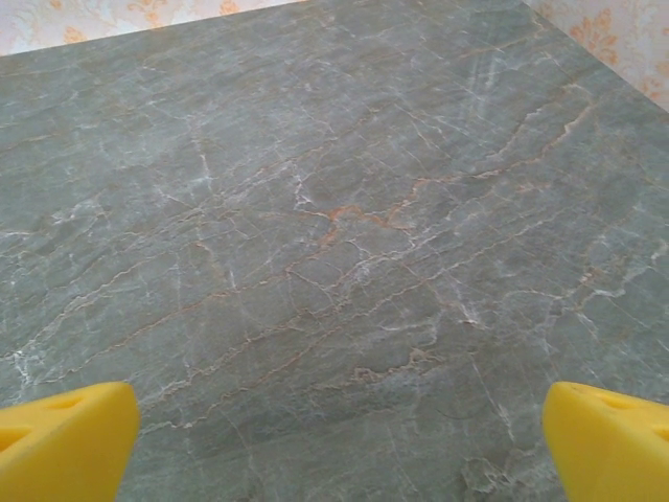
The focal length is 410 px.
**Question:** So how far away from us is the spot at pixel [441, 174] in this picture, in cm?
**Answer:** roughly 22.1cm

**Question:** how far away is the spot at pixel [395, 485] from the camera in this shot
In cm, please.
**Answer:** roughly 13.4cm

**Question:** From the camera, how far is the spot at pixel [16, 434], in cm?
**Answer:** roughly 6.9cm

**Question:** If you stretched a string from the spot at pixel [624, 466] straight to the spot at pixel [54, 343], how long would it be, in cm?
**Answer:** roughly 20.1cm

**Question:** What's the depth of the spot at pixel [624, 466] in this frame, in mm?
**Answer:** roughly 68mm

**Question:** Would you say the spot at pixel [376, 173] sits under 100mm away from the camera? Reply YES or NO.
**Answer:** NO

